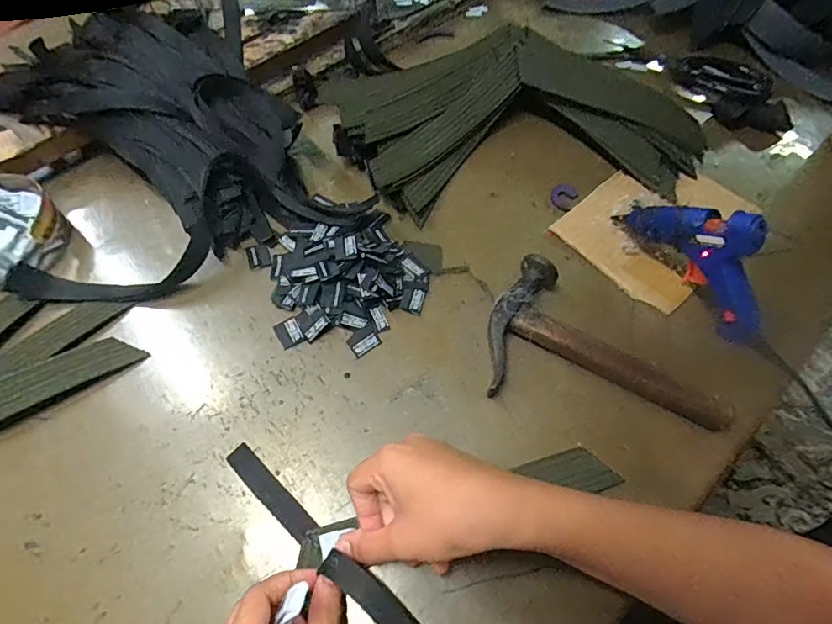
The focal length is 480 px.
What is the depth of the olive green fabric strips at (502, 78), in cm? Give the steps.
Edges: (336, 136), (672, 100)
Real span ≈ 33.5 cm
Apparent span = √((672 − 336)² + (136 − 100)²) = 338 px
Distance from the camera = focal length × real span / apparent span = 480 × 33.5 / 338 = 47.6 cm
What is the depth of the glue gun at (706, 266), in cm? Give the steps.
Edges: (635, 205), (757, 335)
Real span ≈ 14.3 cm
Apparent span = √((757 − 635)² + (335 − 205)²) = 178 px
Distance from the camera = focal length × real span / apparent span = 480 × 14.3 / 178 = 38.6 cm
